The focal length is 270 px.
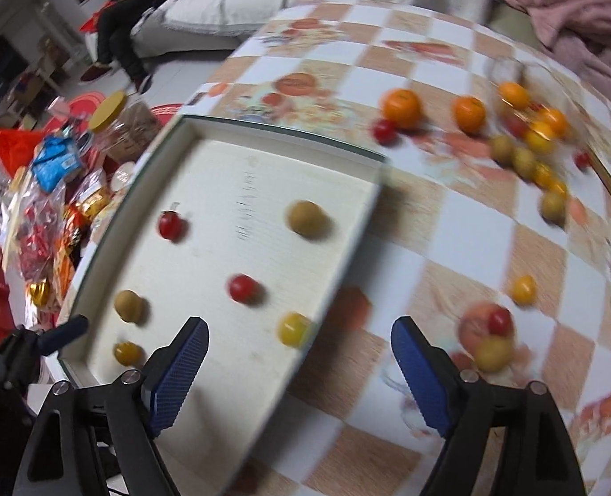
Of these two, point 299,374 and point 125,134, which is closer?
point 299,374

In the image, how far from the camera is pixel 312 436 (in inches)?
6.14

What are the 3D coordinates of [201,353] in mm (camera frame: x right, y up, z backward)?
(-44, -45, -105)

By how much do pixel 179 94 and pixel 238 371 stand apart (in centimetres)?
155.8

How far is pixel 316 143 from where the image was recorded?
198 millimetres

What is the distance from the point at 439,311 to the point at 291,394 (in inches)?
4.60

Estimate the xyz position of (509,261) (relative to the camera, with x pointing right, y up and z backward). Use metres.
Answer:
(0.157, -0.011, -0.167)

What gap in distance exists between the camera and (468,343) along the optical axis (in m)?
0.156

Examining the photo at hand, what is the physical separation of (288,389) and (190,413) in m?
0.082

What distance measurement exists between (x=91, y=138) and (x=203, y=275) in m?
0.706

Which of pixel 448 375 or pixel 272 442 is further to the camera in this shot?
pixel 272 442

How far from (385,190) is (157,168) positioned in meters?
0.215

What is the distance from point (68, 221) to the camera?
400 mm

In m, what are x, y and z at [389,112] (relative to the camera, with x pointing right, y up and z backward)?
(0.073, 0.115, -0.205)

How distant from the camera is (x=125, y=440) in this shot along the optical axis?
0.045 metres

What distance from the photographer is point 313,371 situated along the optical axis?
0.564ft

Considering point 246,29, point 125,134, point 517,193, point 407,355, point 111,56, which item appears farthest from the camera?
point 111,56

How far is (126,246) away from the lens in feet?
0.761

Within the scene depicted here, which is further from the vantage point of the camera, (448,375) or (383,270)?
(383,270)

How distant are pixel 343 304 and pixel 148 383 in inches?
5.41

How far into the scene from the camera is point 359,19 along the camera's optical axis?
0.301 meters

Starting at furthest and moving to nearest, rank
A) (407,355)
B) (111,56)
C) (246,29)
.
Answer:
(111,56)
(246,29)
(407,355)

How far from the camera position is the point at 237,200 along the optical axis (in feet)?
0.729
